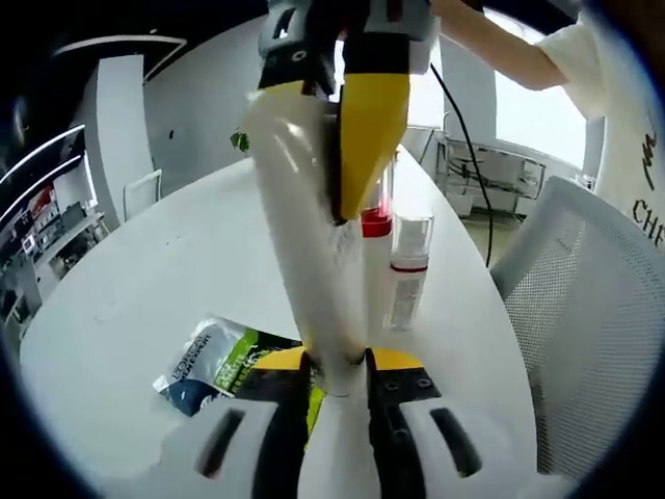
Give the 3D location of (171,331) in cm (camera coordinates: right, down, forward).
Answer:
(-20.0, 10.0, 19.6)

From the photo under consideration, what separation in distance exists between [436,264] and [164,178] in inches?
143.32

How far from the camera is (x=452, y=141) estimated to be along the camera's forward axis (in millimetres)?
1743

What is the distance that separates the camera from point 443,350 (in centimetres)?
17.2

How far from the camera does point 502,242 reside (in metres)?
1.685

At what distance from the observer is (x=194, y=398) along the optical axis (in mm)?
131

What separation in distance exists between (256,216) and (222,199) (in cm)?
25.2

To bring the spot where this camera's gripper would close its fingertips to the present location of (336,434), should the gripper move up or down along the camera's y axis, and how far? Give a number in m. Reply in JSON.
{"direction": "down", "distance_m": 0.086}

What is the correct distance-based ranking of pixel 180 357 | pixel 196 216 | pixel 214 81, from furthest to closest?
pixel 214 81, pixel 196 216, pixel 180 357

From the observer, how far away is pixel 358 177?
60mm

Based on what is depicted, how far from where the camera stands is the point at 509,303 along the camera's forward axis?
207 millimetres

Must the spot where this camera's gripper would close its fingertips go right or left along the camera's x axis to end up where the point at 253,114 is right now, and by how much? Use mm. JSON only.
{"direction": "left", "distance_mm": 17}

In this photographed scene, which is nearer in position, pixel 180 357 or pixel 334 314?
pixel 334 314

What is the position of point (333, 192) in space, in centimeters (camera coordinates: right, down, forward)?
(-0.1, -1.7, 6.4)

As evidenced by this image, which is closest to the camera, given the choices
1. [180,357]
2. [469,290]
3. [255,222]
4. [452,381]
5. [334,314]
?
[334,314]

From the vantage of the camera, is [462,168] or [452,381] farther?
[462,168]

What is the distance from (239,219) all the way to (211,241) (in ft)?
0.311

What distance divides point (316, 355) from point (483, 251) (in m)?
1.913

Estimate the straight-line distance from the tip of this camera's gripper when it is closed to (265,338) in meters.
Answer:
0.104

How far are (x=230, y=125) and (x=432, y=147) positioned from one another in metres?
2.289

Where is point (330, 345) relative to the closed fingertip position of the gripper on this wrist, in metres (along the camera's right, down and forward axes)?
(0.000, -0.011, -0.040)

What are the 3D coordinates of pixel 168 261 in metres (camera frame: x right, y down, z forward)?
(-0.319, 0.024, 0.326)

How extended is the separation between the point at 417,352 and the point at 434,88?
243.2 cm

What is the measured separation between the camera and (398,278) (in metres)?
0.153

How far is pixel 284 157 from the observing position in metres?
0.048

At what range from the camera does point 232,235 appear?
1.281ft

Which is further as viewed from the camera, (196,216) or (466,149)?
(466,149)
